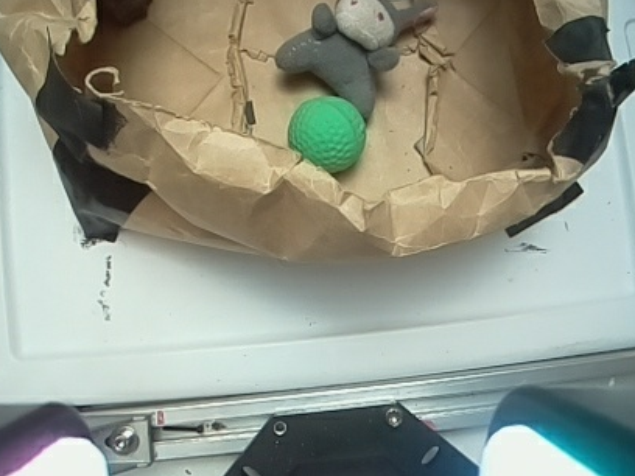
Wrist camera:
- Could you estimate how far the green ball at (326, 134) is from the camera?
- Around 25.9 centimeters.
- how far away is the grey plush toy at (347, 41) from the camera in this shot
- About 27.0 centimeters.
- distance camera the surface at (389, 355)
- The depth is 27.9 centimeters.
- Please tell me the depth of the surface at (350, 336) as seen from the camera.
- Roughly 27.9 centimeters.
